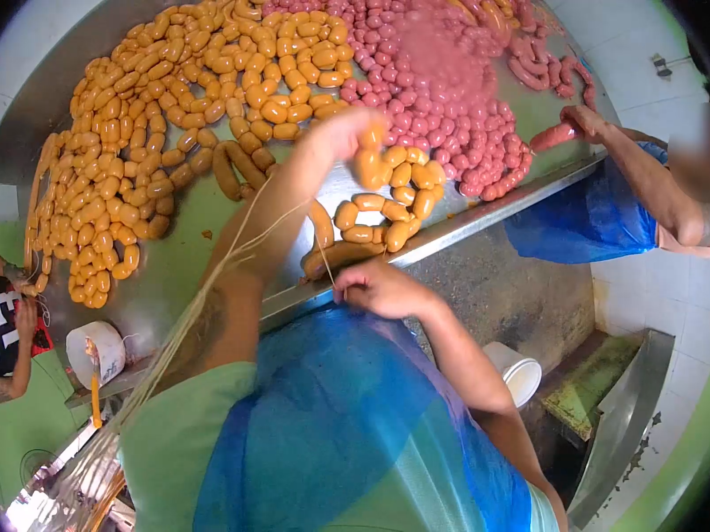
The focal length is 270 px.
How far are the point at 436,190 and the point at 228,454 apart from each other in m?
0.533

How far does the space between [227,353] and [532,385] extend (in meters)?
1.686

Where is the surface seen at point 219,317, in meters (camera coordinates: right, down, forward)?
(-0.123, 0.046, 0.223)

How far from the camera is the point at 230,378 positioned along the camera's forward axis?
0.574ft

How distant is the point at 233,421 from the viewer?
145 millimetres

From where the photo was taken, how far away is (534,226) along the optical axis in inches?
36.95

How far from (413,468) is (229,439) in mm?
136

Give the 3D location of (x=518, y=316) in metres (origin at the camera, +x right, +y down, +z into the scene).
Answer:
(1.084, 0.325, 1.541)

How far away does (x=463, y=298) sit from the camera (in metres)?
1.454

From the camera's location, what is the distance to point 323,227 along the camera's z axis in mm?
513

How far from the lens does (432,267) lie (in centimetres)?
139.0

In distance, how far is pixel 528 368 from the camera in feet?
4.095

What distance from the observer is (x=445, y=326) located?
0.352 meters

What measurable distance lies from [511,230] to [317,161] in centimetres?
101.1

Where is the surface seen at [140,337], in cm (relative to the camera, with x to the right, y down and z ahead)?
(-50.5, 16.6, 47.7)

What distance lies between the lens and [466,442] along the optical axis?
0.204 metres

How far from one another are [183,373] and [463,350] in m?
0.341

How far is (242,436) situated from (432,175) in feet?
1.741
